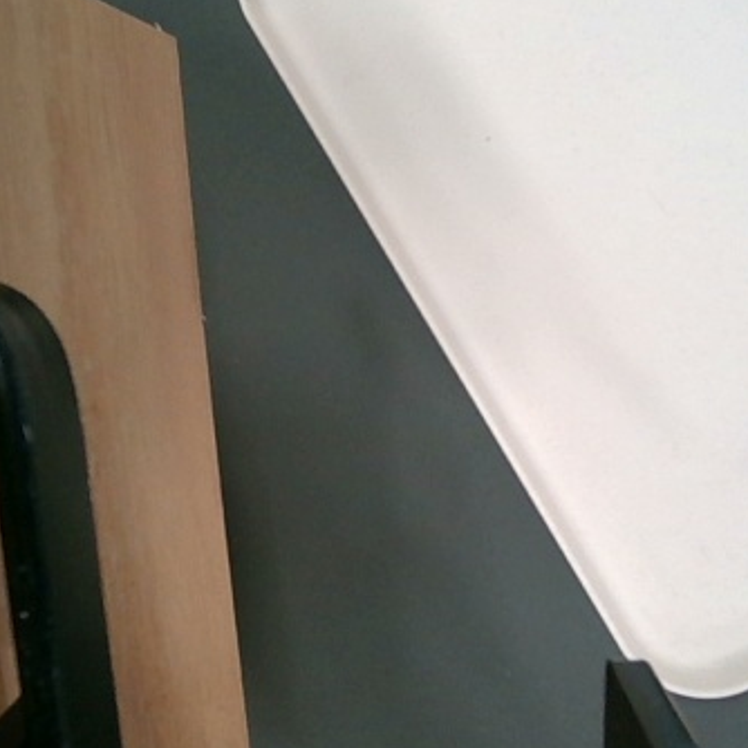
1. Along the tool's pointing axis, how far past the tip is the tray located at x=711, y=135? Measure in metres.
0.19 m.
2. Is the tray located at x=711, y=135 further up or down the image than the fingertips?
Up.
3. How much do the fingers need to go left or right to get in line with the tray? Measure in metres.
Right by 0.13 m.
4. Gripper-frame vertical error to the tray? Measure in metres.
Up by 0.12 m.
